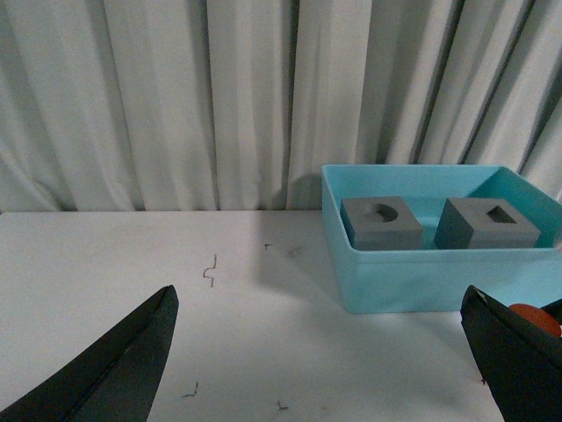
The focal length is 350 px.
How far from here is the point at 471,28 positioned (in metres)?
0.48

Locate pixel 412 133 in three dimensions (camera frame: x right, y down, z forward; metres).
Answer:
(0.217, -0.137, 0.577)

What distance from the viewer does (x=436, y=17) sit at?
0.48m

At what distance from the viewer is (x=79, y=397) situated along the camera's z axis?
0.06 meters

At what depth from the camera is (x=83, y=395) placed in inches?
2.44

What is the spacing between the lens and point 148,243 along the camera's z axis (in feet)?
1.82

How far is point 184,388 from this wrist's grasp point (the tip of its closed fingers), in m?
0.31

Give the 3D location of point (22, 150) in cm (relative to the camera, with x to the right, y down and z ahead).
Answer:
(-41.5, -10.5, 55.7)

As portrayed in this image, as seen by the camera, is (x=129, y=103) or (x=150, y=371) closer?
(x=150, y=371)

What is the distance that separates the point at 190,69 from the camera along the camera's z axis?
0.50 meters

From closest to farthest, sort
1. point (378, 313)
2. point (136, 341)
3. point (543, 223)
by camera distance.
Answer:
point (136, 341)
point (378, 313)
point (543, 223)

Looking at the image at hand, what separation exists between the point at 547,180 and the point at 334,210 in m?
0.45

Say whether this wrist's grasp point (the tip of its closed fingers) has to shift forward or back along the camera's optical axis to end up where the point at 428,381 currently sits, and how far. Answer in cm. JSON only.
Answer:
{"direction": "forward", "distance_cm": 26.0}

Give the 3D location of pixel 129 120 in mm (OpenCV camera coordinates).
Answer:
(-230, -146, 531)

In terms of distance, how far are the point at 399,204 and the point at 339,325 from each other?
0.623ft

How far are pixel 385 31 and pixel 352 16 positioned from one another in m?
0.06

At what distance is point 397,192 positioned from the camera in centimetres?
60.4

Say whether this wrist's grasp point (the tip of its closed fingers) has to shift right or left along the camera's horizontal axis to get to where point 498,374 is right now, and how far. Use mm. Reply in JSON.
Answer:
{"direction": "right", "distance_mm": 45}

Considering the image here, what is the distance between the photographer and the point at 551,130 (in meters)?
0.58

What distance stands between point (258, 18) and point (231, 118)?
0.462ft

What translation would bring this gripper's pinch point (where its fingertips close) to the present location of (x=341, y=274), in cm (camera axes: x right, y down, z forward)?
(6.8, 5.3, 34.7)

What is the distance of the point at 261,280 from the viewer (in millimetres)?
489

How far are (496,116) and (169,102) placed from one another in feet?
1.69

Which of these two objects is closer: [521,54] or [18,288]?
[18,288]

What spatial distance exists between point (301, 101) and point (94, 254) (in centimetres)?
38.9

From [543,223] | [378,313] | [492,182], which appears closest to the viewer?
[378,313]

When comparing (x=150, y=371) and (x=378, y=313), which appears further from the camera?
(x=378, y=313)
